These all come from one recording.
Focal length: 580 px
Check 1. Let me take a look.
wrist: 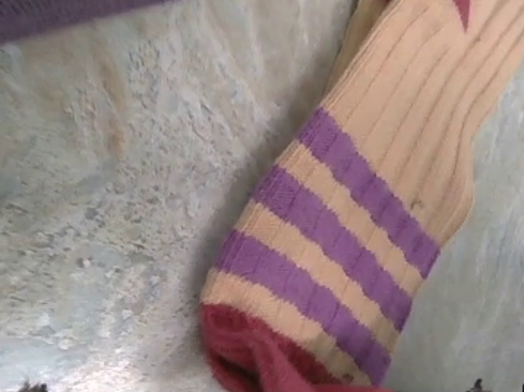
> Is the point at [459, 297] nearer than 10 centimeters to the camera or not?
no
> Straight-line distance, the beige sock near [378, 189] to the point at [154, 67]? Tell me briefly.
Best guess: 8.5 centimeters.
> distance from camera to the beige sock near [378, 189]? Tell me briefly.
18.8 centimeters.
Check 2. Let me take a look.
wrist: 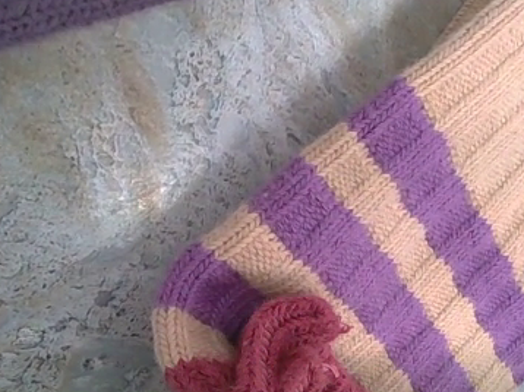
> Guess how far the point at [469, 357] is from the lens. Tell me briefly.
The point at [469, 357] sits about 12.4 centimeters away.
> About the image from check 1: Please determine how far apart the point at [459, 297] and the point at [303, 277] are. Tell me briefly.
Straight line: 12.4 centimeters.
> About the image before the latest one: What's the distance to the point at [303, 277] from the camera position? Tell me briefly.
It's 16.7 centimeters away.
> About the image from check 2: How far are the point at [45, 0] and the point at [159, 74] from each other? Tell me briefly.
Roughly 2.3 centimeters in a straight line.
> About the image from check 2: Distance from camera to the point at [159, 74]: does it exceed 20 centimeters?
no
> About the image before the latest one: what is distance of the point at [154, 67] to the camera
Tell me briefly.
It's about 14.1 centimeters away.
